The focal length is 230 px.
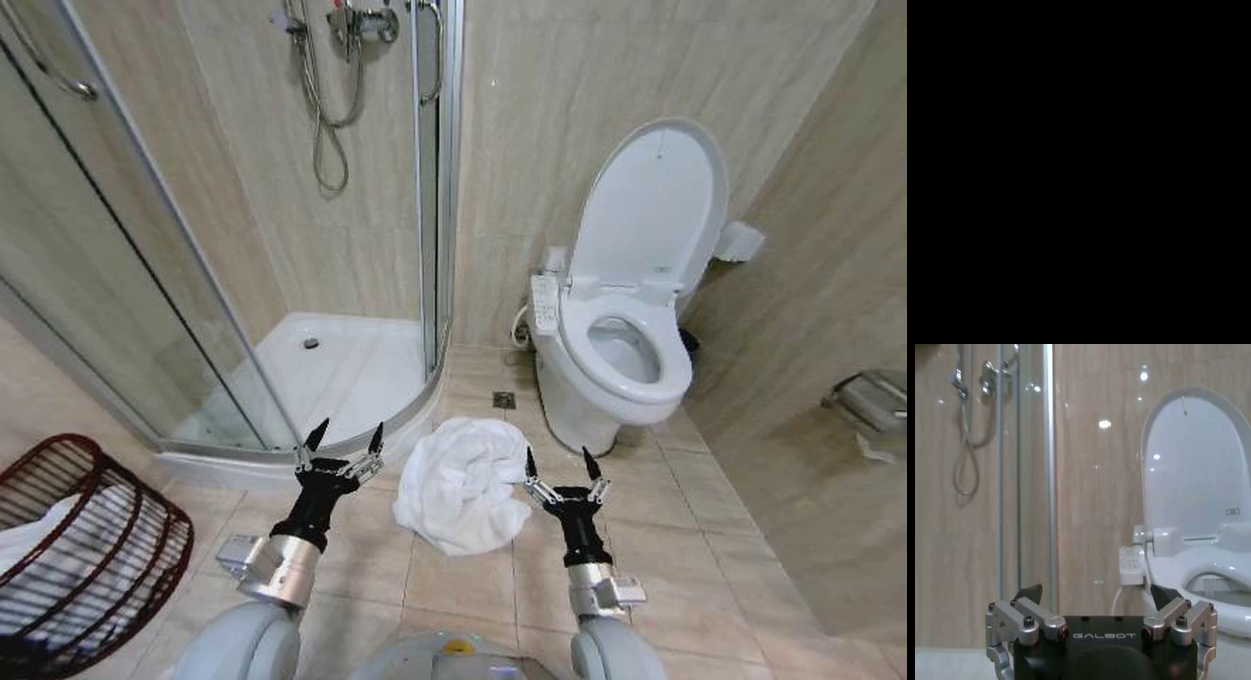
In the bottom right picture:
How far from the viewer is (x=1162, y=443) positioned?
869mm

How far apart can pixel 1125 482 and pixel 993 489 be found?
0.681m

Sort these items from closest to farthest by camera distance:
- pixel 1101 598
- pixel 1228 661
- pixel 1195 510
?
pixel 1228 661, pixel 1195 510, pixel 1101 598

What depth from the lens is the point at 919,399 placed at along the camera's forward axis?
129.8 centimetres

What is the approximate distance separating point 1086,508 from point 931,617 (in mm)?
924

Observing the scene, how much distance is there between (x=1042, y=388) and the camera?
120.5 centimetres

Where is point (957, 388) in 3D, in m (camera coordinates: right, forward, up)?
(-0.656, 1.194, 0.486)

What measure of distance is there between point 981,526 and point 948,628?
1.416ft

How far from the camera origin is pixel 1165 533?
0.781 meters

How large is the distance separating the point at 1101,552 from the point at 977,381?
0.986 meters

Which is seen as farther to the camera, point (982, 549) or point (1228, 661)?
point (982, 549)

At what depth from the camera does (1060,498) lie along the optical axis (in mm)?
1167

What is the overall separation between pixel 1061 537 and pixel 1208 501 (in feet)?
2.185

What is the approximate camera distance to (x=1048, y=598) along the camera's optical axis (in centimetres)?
108.6

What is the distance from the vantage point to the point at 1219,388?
3.669 feet

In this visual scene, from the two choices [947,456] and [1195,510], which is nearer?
[1195,510]

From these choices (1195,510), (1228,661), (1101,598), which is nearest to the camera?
(1228,661)

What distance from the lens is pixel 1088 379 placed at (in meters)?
1.202

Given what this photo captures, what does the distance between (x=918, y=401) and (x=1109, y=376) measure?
1083 millimetres

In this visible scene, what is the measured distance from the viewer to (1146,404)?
3.785ft

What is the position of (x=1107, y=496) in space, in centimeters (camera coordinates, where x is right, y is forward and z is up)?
(12.3, 113.7, 6.0)

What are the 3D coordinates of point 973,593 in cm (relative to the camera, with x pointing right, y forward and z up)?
(-57.1, 117.6, -31.8)

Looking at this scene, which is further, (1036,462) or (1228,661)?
(1036,462)
